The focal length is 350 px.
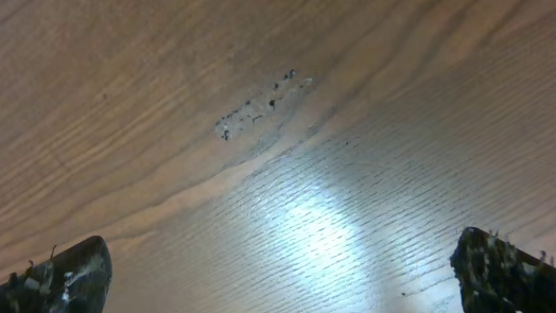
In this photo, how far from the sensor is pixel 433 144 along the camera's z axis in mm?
255

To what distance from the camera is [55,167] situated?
279 mm

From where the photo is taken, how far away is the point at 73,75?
9.86 inches

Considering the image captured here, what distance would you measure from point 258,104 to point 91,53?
126 millimetres

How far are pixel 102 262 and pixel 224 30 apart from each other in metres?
0.18

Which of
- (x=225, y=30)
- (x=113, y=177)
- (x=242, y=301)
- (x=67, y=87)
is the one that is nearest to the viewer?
(x=225, y=30)

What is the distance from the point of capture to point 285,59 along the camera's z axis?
9.38 inches

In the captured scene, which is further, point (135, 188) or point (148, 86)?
point (135, 188)

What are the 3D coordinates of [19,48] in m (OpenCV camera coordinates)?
(-0.190, -0.079, 0.245)

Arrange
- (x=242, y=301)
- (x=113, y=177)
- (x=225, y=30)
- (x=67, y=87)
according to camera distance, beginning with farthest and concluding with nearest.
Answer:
(x=242, y=301)
(x=113, y=177)
(x=67, y=87)
(x=225, y=30)

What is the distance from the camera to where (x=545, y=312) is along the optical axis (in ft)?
0.22

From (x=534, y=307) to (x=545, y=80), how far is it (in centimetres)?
22.7

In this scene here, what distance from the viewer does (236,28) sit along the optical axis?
0.23 meters

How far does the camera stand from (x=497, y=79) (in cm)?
23.6

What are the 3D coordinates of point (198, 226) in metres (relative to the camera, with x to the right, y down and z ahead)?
(-0.067, 0.059, 0.292)

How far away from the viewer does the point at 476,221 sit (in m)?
0.28

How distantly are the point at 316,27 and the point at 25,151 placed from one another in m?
0.25

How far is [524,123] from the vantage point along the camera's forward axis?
246 millimetres

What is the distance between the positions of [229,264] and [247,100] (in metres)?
0.15

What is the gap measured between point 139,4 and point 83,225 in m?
0.19

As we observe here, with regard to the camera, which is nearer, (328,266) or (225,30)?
(225,30)

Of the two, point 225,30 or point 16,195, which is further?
point 16,195

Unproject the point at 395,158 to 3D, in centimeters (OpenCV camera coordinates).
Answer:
(8.8, 0.1, 26.1)
